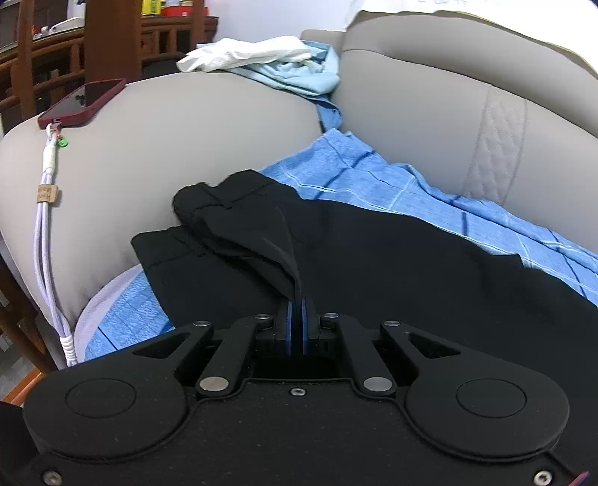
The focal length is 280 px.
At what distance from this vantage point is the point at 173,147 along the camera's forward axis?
294mm

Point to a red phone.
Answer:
(82, 103)

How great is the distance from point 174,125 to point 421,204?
35.2 cm

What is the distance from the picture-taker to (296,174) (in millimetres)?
403

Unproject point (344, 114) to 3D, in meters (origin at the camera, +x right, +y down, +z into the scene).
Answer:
(0.092, -0.239, 0.513)

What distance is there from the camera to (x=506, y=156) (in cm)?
36.1

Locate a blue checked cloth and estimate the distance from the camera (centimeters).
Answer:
(374,180), 42.4 centimeters

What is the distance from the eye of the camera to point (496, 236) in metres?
0.31

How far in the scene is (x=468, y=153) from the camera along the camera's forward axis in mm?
399

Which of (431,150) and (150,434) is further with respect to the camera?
(431,150)

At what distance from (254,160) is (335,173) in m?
0.13

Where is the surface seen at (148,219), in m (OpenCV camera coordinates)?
(-0.154, -0.016, 0.260)

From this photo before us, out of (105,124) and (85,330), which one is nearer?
(85,330)

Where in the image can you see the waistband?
(217,206)

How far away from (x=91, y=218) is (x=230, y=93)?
0.29m

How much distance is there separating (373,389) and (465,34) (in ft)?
1.94

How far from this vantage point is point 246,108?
0.39 m

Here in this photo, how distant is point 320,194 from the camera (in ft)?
1.20

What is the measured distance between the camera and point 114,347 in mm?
168

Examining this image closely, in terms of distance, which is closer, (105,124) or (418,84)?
(105,124)

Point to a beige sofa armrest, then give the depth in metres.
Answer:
[168,135], 0.295 metres

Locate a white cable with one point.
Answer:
(45, 239)
